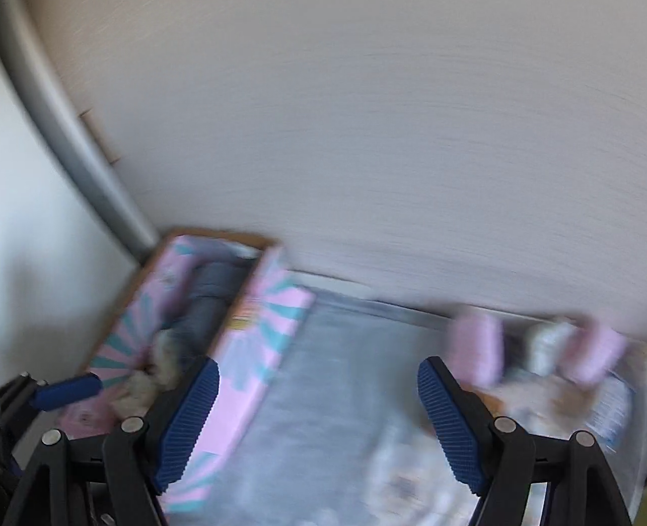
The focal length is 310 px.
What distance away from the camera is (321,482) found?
0.245 metres

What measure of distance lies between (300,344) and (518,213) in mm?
254

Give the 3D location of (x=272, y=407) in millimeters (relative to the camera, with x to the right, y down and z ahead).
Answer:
(-52, 150, 293)

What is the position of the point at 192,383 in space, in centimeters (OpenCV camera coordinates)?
(-4.1, 3.7, 8.6)

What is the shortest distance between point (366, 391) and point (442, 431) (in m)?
0.226

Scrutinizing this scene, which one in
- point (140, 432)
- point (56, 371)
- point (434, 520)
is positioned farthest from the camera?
point (56, 371)

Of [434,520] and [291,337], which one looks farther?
[291,337]

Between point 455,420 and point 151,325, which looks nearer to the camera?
point 455,420

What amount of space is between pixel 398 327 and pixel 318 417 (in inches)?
5.08

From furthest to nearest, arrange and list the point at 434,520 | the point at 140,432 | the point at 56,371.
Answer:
the point at 56,371 → the point at 434,520 → the point at 140,432

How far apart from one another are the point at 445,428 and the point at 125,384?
36.8cm

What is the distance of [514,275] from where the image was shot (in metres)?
0.230

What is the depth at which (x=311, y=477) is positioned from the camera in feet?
0.819

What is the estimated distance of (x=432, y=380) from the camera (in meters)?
0.095

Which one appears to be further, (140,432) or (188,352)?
(188,352)

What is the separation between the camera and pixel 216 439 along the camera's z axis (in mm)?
256

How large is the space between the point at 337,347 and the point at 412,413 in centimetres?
10.8

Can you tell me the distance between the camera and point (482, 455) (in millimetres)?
60

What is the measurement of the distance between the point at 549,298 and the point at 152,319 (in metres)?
0.442

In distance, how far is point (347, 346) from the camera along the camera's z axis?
0.326m

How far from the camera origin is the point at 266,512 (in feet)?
0.752

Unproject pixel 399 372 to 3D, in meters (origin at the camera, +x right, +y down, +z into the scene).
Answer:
(0.079, 0.113, 0.300)

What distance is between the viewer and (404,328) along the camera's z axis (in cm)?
32.6
